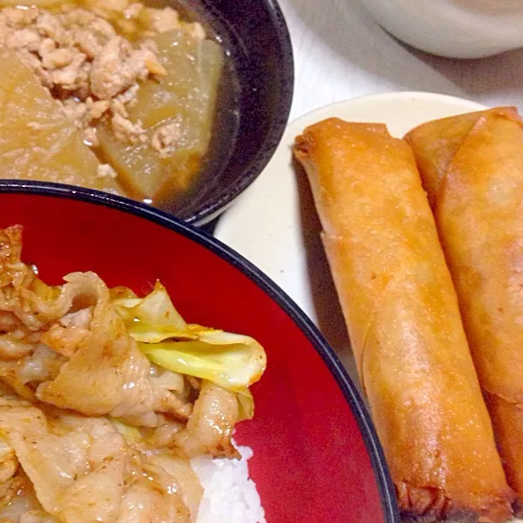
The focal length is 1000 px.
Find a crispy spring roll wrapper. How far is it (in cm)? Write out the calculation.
Location: (404, 324)
Edge pixels: (340, 123), (464, 521)
Apparent size = √((464 − 340)² + (521 − 123)²) = 417 px
Physical size ≈ 10.5 cm
Depth = focal length × physical size / apparent size = 1000 × 10.5 / 417 = 25.2 cm
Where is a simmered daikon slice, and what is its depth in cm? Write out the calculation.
Location: (172, 116)
Edge pixels: (138, 197), (200, 41)
Apparent size = √((200 − 138)² + (197 − 41)²) = 168 px
Physical size ≈ 4.5 cm
Depth = focal length × physical size / apparent size = 1000 × 4.5 / 168 = 26.8 cm
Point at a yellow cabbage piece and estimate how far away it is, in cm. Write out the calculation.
Location: (190, 342)
Edge pixels: (114, 303), (258, 377)
Apparent size = √((258 − 114)² + (377 − 303)²) = 162 px
Physical size ≈ 3.5 cm
Depth = focal length × physical size / apparent size = 1000 × 3.5 / 162 = 21.6 cm
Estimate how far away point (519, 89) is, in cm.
32.6
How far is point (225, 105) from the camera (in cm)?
27.4
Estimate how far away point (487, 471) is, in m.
0.242
